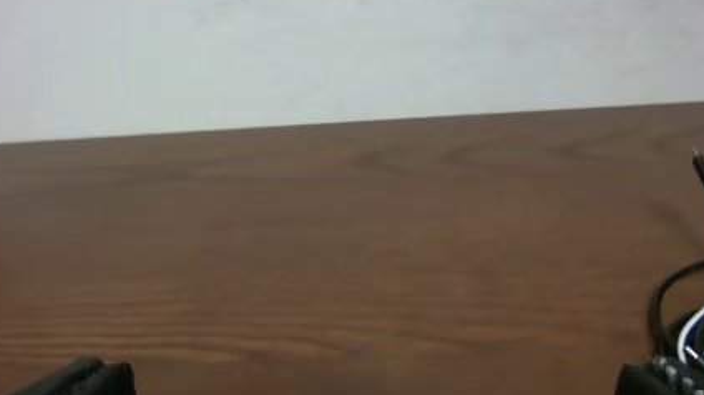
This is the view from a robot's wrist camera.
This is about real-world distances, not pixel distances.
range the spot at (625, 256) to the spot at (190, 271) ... 12.4 inches.
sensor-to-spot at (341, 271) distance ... 15.3 inches.
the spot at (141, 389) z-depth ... 12.3 inches.
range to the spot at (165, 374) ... 12.7 inches.
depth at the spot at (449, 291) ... 14.1 inches.
